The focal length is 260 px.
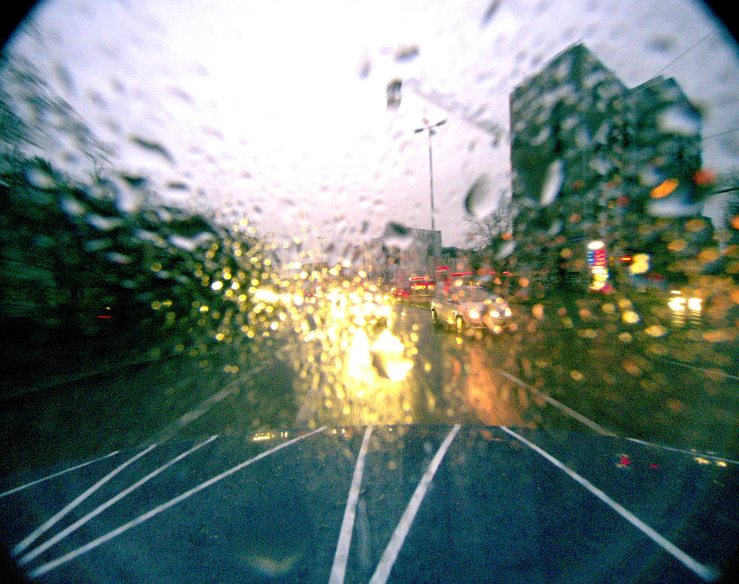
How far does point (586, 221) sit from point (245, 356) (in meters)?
56.6

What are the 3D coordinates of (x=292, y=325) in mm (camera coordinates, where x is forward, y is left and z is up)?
(14118, 4259, -1664)

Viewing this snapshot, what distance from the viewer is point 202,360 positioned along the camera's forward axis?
24.0 ft

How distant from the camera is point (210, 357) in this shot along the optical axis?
25.1 ft

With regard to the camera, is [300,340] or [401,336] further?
[401,336]

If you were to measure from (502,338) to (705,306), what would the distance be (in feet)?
68.8

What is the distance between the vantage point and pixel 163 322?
34.0 feet

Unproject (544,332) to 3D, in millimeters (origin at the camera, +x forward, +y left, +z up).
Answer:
(9509, -6351, -1360)

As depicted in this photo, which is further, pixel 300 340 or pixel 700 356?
pixel 300 340

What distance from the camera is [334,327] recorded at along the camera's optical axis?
40.6 feet

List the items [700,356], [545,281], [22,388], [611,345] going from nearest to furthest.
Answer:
[22,388]
[700,356]
[611,345]
[545,281]

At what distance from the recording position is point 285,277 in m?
41.6

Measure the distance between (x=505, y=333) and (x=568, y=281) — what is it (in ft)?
90.8

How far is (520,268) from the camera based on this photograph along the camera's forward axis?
958 inches

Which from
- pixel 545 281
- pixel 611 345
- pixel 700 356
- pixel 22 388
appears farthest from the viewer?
pixel 545 281

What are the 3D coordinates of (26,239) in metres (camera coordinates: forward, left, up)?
(5.77, 7.66, 1.23)

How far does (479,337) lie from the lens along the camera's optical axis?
867 cm

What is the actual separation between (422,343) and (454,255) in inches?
535

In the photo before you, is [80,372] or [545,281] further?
[545,281]

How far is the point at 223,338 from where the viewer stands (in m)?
10.9

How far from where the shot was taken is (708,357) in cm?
559

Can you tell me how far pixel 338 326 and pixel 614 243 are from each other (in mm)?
65236

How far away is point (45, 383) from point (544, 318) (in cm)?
1372
